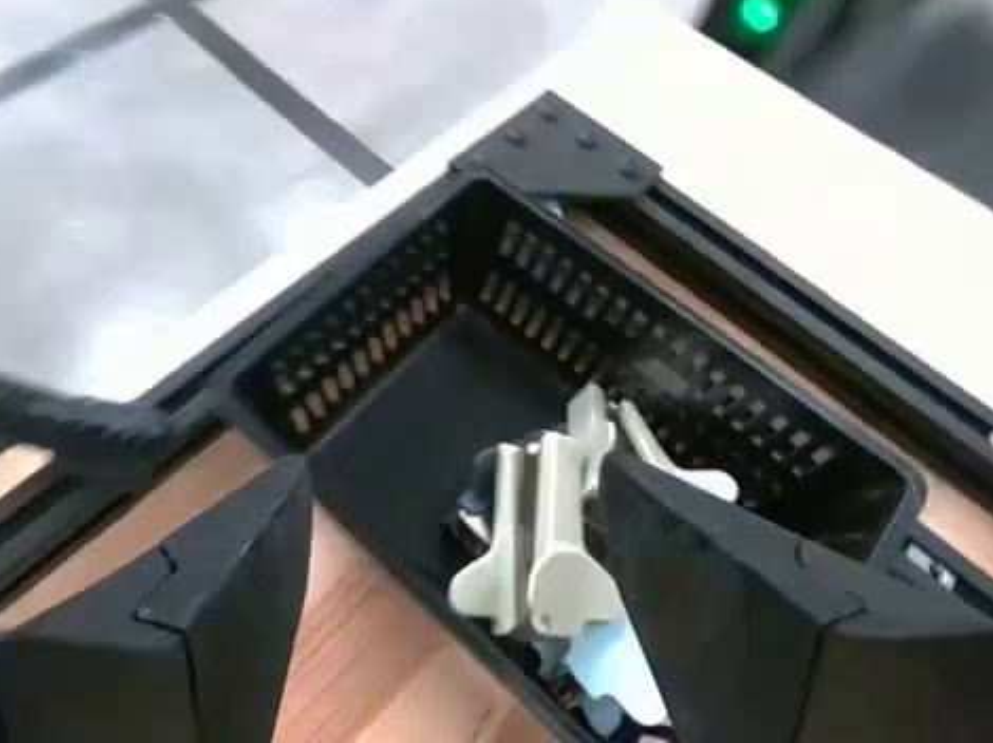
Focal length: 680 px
what sideways move puts the gripper in line with the black basket near x=410, y=345?

Left 0.7 cm

Compute the distance along the gripper's forward axis from the finger tips to the black basket near x=410, y=345.
A: 13.5 cm
B: 55.0 cm
C: 111.1 cm
D: 27.2 cm

A

